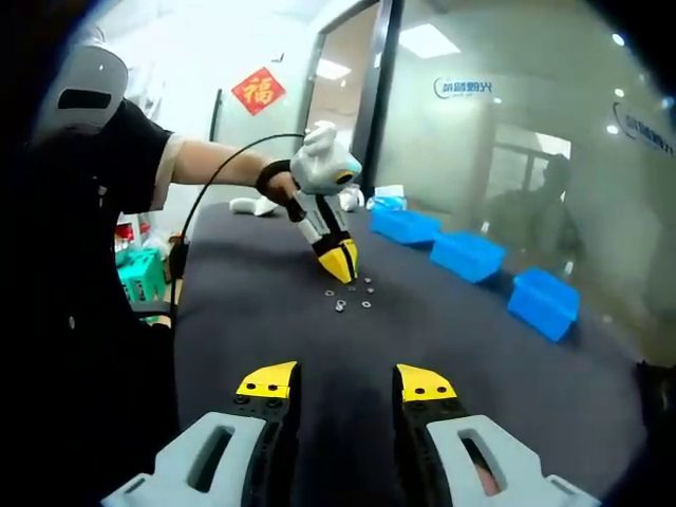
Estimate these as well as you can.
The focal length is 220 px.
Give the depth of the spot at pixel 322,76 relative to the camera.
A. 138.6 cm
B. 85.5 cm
A
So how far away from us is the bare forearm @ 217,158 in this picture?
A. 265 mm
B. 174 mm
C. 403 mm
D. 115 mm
A
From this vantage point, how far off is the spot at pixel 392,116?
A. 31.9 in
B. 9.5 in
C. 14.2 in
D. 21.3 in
A
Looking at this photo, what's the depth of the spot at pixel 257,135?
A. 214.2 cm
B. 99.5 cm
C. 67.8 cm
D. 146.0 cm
D
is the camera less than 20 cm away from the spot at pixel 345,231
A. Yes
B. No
B
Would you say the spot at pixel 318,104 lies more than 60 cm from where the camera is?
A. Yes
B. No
A
